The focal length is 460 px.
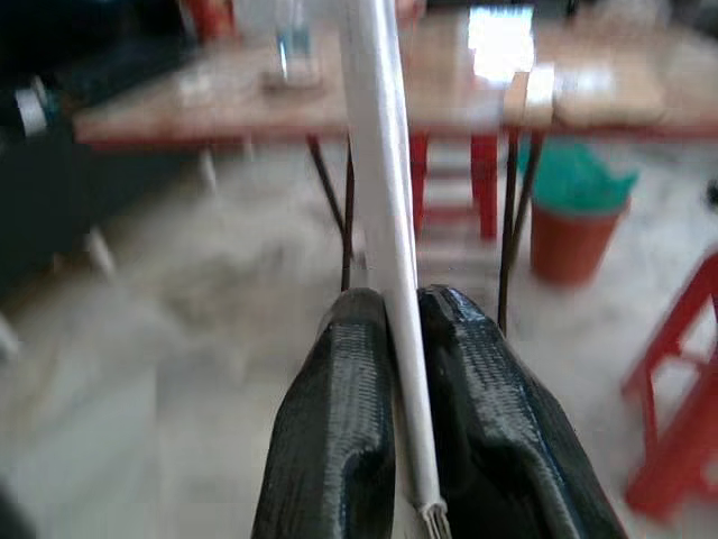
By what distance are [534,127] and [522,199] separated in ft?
1.470

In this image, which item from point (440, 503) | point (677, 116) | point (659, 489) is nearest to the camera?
point (440, 503)

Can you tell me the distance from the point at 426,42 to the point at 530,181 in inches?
13.67

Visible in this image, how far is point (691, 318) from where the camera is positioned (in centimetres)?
83.8

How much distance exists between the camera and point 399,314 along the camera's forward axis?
0.073 m

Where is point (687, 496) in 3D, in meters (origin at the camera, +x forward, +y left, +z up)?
(0.889, -0.641, -0.454)

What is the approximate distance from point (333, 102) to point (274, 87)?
9.6 cm

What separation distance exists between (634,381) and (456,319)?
3.751 ft

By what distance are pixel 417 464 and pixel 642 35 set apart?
42.89 inches

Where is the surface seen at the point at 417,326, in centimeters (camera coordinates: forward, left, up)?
(7.3, -0.9, -0.9)

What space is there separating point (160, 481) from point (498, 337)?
1.086 meters

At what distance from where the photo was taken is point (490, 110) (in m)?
0.537

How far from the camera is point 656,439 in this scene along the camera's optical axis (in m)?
0.858

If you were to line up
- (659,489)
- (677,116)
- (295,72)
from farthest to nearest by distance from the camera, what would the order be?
(659,489)
(295,72)
(677,116)

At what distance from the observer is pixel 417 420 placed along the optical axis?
0.067 meters

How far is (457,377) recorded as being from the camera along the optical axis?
0.206ft

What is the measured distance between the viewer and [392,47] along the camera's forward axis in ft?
0.240

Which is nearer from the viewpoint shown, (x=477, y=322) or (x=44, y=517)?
(x=477, y=322)

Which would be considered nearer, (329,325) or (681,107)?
(329,325)

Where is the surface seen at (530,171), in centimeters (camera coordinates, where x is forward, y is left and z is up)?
(87.3, -32.4, 18.5)

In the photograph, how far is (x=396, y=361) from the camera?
2.87 inches

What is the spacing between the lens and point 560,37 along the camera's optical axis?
888 mm

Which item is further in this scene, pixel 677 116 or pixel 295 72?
pixel 295 72
